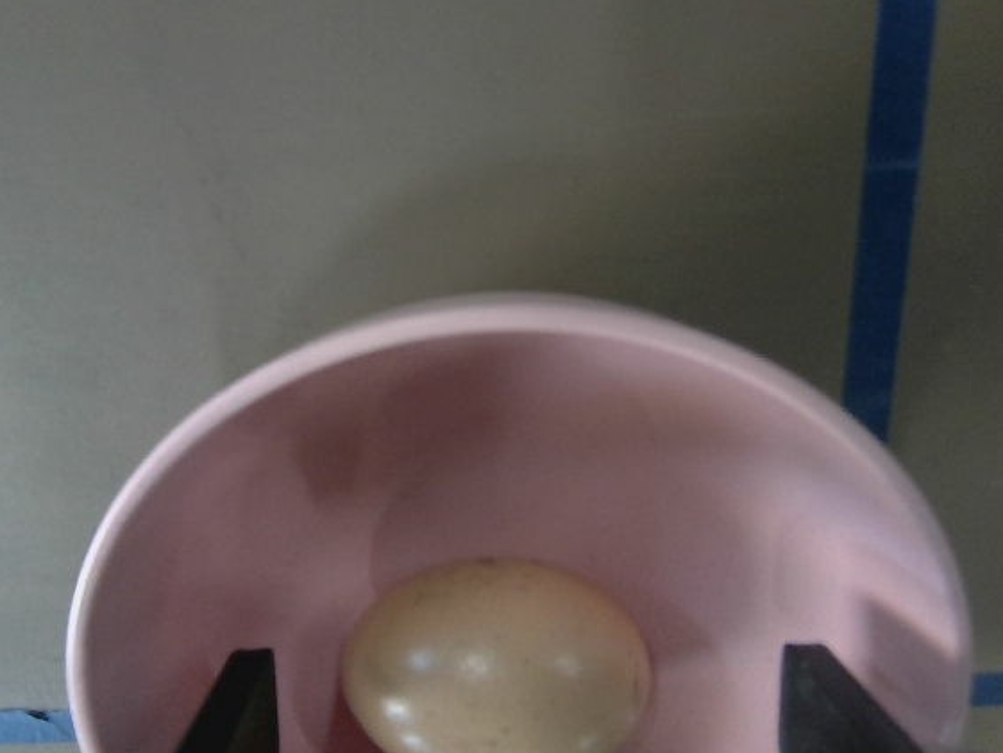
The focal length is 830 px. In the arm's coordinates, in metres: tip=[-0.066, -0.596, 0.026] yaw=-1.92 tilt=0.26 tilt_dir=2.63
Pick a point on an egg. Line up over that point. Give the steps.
Egg: at (497, 666)
Going straight down, the gripper lands at: (522, 666)
Gap right in the image ~ -0.005 m
Gap up in the image ~ 0.008 m
Image right, in the arm's axes = (cos(yaw), sin(yaw)) = (cos(-1.92), sin(-1.92)) = (-0.342, -0.940)
Image up, in the arm's axes = (-sin(yaw), cos(yaw)) = (0.940, -0.342)
Move = gap right * image right + gap up * image up = -0.005 * (-0.342, -0.940) + 0.008 * (0.940, -0.342) = (0.009, 0.002) m
Target = tip + move = (-0.066, -0.596) + (0.009, 0.002) = (-0.057, -0.594) m
Distance to move = sqrt(0.009**2 + 0.002**2) = 0.009 m
Already lined up (within 0.02 m)? 0.009 < 0.02, so yes
